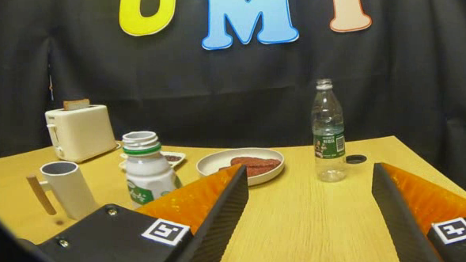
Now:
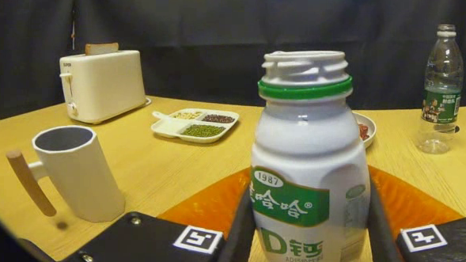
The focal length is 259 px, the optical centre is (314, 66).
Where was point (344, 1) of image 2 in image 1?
[275, 52]
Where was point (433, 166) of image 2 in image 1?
[323, 193]
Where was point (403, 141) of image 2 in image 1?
[309, 172]
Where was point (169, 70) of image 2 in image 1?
[133, 119]
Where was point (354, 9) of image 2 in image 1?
[285, 57]
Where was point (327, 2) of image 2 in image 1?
[260, 54]
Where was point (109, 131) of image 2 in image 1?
[89, 167]
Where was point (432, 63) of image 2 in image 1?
[315, 111]
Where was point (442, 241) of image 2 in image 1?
on the gripper
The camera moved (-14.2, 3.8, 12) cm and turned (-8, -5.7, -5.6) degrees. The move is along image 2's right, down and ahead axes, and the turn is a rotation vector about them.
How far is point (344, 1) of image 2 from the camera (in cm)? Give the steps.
Match in image 1: (275, 52)
Lens distortion: too large to triangulate
Depth by eye ≈ 83.5 cm
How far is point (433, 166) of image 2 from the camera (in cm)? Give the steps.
Match in image 1: (323, 193)
Lens distortion: too large to triangulate
Depth by eye ≈ 33.4 cm
